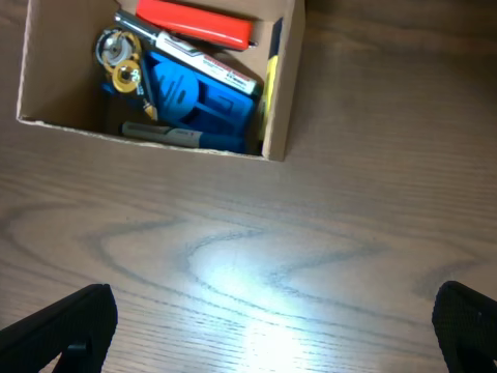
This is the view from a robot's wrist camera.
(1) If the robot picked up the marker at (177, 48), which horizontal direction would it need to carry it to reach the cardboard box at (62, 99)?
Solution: left
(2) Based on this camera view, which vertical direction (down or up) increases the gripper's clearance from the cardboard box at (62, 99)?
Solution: down
